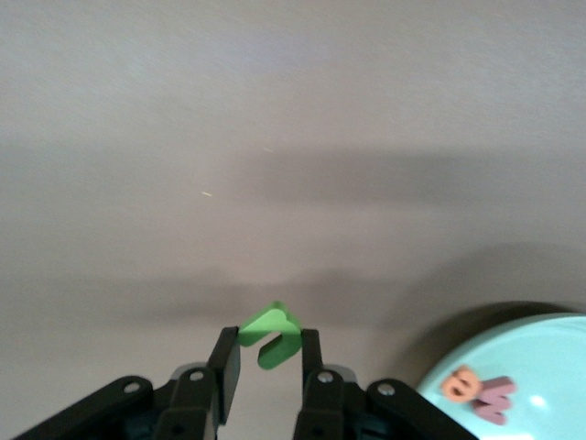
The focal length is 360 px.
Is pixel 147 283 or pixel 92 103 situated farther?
pixel 147 283

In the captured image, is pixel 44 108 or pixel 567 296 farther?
pixel 567 296

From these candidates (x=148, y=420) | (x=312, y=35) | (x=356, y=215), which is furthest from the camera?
(x=356, y=215)

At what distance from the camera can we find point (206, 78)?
18.9 centimetres

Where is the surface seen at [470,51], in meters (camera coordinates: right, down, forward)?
(0.094, -0.091, 0.189)

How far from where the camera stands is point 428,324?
9.25 inches

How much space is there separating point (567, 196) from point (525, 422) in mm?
167

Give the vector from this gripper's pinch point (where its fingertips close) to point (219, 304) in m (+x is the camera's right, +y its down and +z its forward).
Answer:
(-0.038, -0.006, 0.063)

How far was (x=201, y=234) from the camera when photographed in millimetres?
213

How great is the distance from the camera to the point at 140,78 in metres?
0.19

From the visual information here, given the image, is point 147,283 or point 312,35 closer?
point 312,35

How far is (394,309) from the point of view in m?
0.23

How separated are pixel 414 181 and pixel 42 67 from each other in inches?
8.39

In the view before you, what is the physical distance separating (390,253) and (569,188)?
0.373 ft

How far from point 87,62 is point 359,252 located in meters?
0.18

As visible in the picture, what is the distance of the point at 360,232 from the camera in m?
0.22

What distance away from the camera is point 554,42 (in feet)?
0.62

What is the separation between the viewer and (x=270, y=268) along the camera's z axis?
221mm

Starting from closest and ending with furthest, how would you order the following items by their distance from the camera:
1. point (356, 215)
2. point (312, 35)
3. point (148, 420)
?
point (148, 420) → point (312, 35) → point (356, 215)

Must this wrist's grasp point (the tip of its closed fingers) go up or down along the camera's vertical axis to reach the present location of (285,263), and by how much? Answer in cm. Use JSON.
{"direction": "up", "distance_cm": 3.4}

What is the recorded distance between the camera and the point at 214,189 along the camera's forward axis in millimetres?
206

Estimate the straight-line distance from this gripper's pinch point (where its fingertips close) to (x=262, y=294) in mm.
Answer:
64

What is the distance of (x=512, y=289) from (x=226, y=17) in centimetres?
23.7

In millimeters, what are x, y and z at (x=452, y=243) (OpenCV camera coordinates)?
(98, 14, 220)

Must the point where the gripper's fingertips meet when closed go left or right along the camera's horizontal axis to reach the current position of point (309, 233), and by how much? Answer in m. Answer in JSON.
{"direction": "right", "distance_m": 0.020}

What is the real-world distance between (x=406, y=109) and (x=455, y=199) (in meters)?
0.06

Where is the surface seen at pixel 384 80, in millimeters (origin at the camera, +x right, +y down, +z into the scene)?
(48, -77, 192)
